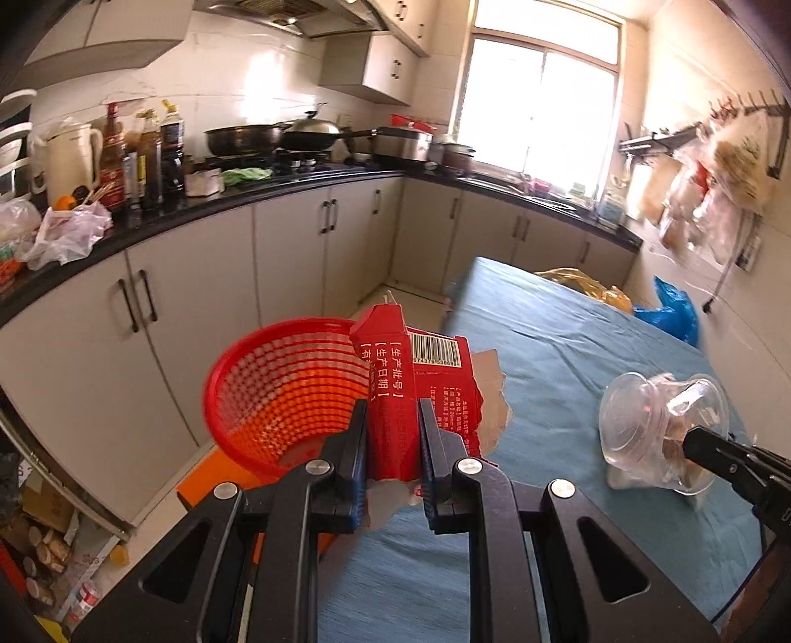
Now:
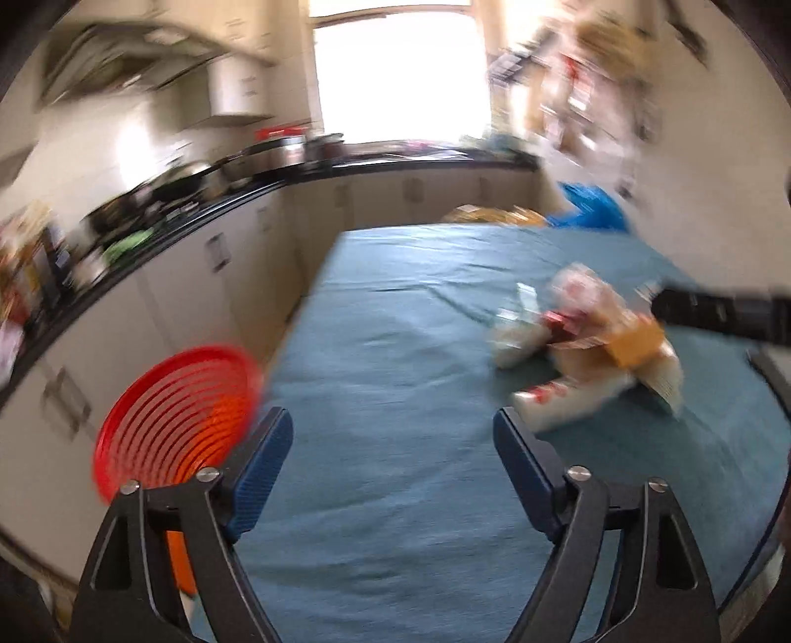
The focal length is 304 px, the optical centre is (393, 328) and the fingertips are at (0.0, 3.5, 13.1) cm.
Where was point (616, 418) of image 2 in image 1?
[661, 496]
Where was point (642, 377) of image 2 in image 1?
[689, 473]
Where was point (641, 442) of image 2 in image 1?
[671, 519]
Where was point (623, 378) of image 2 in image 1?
[678, 469]
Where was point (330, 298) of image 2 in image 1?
[475, 321]
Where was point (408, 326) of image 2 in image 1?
[539, 373]
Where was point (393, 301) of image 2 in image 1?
[527, 346]
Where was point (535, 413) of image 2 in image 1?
[618, 475]
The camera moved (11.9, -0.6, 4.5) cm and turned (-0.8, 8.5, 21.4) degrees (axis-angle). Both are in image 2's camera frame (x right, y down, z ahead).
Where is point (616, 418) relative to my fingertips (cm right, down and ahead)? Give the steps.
Match in image 1: (661, 496)
Lens distortion: too large to triangulate
Depth by eye ≈ 18.5 cm
Right of the camera ≈ 17.6 cm
Down from the camera ≈ 7.1 cm
From the fingertips = (right, down, depth) - fingertips = (17.6, 7.1, 18.5) - (0.0, 3.5, 13.1) = (17.6, 3.6, 5.4) cm
If I closed now, would that point be between the fingertips? no
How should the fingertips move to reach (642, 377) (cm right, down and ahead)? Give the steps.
Match in image 1: (689, 473)
Lens distortion: too large to triangulate
Depth by eye ≈ 18.0 cm
Right of the camera ≈ 20.0 cm
Down from the camera ≈ 3.9 cm
From the fingertips = (right, down, depth) - fingertips = (20.0, 3.9, 18.0) - (0.0, 3.5, 13.1) = (20.0, 0.4, 4.9) cm
If I closed now, would that point be between the fingertips? no
